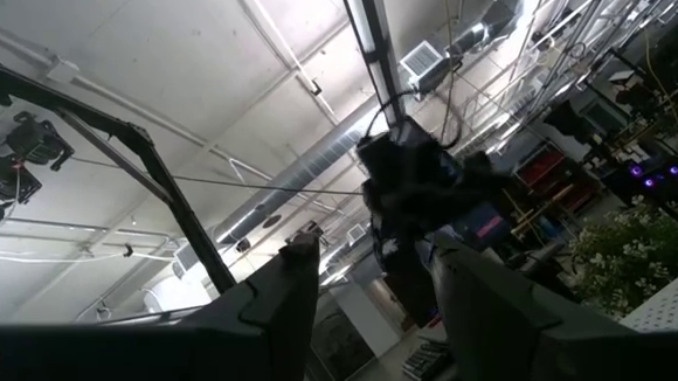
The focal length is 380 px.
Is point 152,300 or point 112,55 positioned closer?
point 112,55

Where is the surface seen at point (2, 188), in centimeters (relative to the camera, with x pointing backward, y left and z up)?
(-213.6, 190.1, 1.0)

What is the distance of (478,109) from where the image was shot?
515.4 centimetres

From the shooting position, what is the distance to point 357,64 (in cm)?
350.4

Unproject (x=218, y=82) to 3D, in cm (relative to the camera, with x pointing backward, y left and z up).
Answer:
(-275.6, 88.1, 78.8)

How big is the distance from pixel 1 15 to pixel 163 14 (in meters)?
0.711

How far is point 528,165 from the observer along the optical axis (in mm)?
5081

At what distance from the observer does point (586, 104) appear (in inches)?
184.94

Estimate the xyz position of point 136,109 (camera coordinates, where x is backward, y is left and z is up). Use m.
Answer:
(-2.488, 1.336, 0.536)

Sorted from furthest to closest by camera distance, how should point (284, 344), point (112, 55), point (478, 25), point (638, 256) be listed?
point (478, 25)
point (112, 55)
point (638, 256)
point (284, 344)

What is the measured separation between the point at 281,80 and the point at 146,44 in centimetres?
111.3

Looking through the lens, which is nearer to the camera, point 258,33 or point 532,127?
point 258,33

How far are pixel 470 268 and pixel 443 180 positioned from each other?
1.518 feet

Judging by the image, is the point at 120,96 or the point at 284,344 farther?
the point at 120,96

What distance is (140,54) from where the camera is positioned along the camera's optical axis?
7.348 feet

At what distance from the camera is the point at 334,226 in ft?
17.275

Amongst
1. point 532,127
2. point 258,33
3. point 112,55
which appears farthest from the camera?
point 532,127

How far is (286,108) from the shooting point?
3421 millimetres

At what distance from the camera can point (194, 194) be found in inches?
140.00

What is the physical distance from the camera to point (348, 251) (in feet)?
16.774

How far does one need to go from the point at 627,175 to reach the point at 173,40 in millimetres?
4685

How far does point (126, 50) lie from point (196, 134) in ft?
3.063

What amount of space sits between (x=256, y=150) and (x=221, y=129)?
0.519 meters
